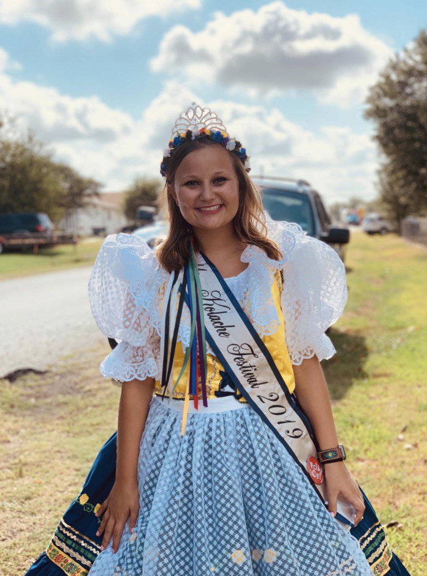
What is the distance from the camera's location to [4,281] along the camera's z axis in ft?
47.8

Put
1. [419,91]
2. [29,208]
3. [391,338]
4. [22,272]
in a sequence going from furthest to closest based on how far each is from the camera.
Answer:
[29,208]
[419,91]
[22,272]
[391,338]

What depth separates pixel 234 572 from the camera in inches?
65.5

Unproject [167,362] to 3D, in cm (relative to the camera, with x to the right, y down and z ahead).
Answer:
(-15, 24, 190)

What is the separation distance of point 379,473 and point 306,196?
13.3 feet

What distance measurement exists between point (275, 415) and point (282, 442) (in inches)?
3.4

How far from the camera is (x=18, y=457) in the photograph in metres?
3.86

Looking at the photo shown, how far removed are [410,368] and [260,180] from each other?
3.01 metres

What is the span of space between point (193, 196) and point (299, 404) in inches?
31.1

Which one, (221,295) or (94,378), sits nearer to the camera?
(221,295)

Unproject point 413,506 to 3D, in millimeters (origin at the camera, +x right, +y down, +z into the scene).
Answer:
(1142, 1246, 3348)

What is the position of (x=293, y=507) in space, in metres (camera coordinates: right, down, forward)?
(0.24, 0.66, 1.77)

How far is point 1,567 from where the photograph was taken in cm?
268

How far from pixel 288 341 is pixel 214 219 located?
486 millimetres

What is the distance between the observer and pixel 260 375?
1872 mm

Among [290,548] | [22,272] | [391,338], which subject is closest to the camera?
[290,548]

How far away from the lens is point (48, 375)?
582 cm

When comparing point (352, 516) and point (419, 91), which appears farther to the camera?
point (419, 91)

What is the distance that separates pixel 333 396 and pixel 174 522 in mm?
3757

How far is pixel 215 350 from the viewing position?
6.10 feet

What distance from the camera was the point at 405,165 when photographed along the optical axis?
23734mm

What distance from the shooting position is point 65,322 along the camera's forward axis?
8.67 metres
